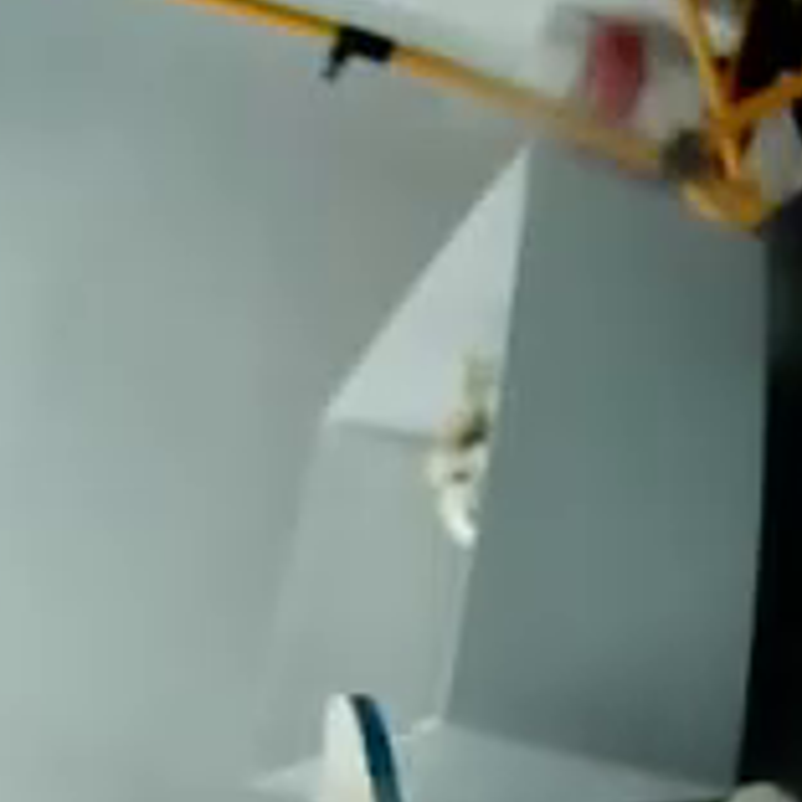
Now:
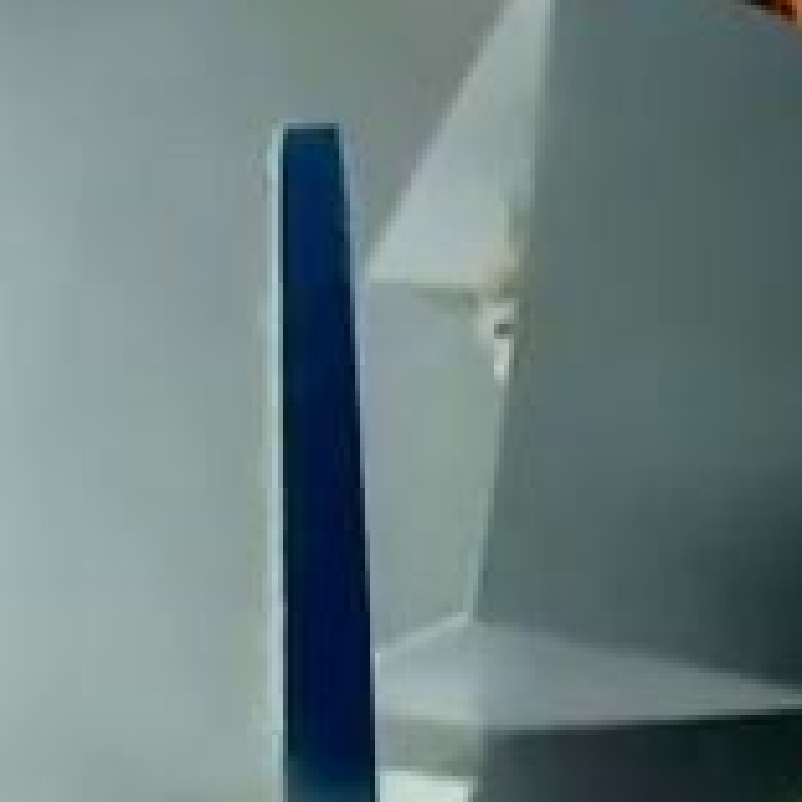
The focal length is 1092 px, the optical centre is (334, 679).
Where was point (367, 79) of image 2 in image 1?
[324, 221]
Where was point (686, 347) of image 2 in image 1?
[618, 510]
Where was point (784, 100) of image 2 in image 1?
[710, 300]
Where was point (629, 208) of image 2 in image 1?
[579, 394]
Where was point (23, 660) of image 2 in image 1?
out of view
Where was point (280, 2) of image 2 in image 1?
[242, 133]
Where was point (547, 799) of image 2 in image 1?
out of view
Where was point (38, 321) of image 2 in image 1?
out of view
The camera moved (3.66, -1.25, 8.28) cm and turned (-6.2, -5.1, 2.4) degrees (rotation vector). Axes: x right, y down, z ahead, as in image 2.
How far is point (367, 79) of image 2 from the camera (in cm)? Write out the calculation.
Same point in image 1: (324, 221)
Lens distortion: too large to triangulate
Depth by eye ≈ 164.8 cm
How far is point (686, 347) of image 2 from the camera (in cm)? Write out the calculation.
Same point in image 1: (618, 510)
Lens distortion: too large to triangulate
Depth by eye ≈ 34.7 cm
